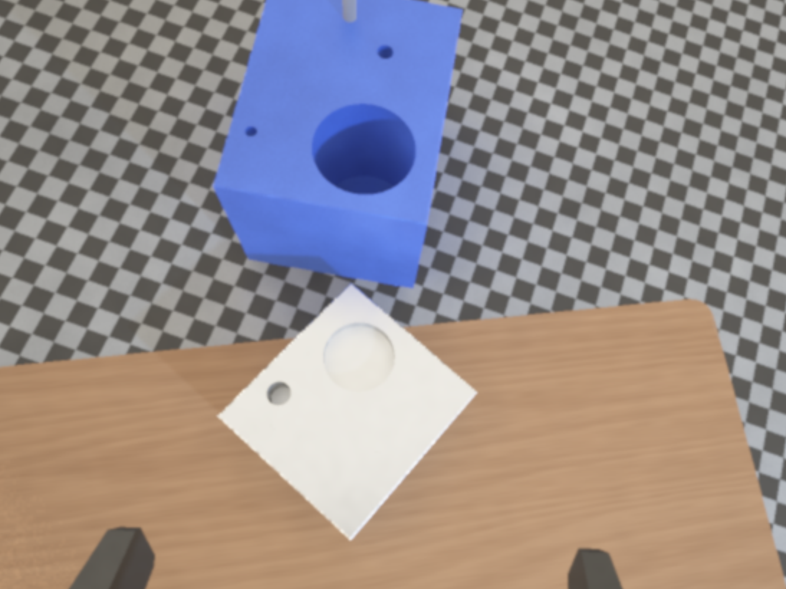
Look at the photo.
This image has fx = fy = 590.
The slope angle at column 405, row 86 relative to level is 0°.
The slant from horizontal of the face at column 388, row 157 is 90°.
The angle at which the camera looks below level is 70°.
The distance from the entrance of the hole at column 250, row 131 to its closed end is 4 mm.
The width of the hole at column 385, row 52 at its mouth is 6 mm.
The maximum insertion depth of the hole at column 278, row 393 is 11 mm.
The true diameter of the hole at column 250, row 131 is 4 mm.
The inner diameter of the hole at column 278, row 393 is 9 mm.
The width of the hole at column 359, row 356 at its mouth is 26 mm.
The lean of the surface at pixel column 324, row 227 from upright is 0°.
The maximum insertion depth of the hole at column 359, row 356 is 5 mm.
